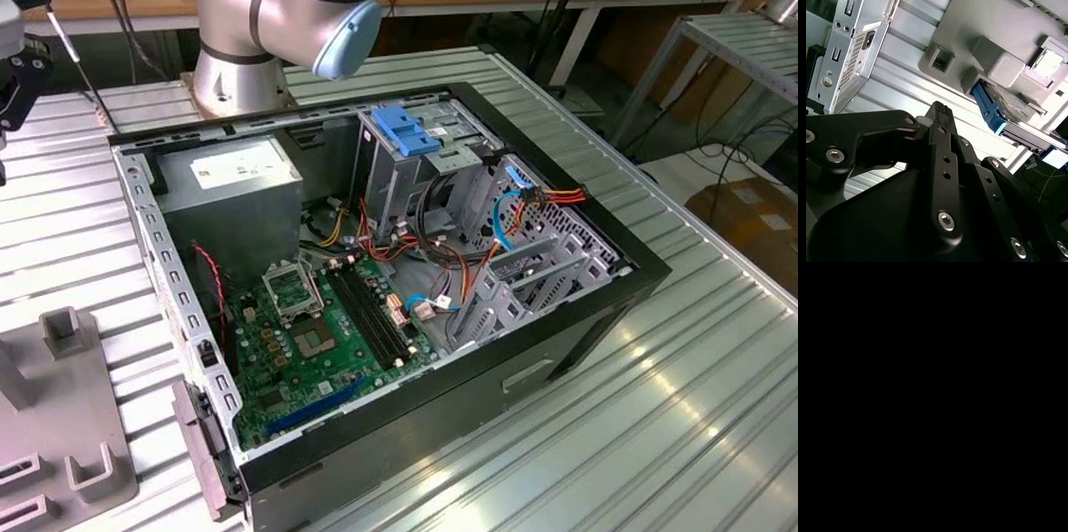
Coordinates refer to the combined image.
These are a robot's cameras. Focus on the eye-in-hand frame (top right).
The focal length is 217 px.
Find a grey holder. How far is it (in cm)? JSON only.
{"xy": [997, 60], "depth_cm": 20.2}
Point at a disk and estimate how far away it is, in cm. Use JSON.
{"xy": [1019, 117], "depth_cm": 23.8}
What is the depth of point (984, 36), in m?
0.316
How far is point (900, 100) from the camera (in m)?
0.381
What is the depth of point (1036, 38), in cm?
31.6
